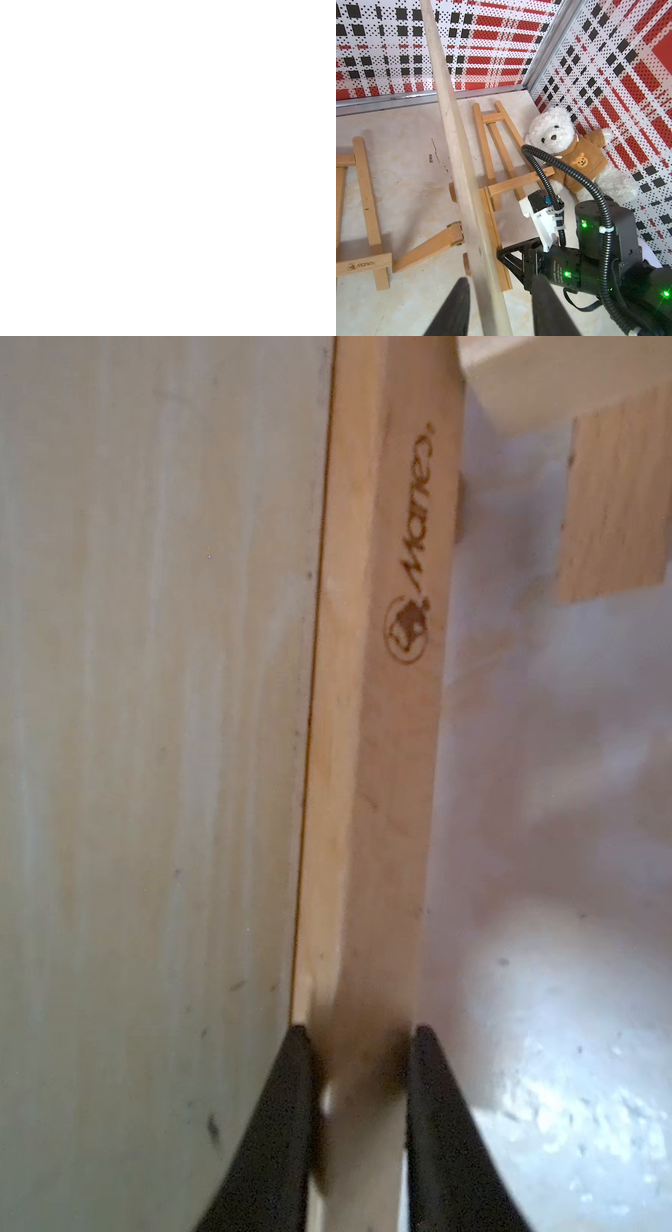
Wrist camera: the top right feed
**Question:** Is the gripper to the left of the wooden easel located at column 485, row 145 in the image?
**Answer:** No.

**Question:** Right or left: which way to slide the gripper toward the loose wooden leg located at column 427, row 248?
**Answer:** left

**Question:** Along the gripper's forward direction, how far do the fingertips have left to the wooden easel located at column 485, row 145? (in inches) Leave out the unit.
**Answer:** 16.5

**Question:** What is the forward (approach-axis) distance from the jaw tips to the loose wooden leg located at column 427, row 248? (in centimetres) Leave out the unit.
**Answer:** 18.7

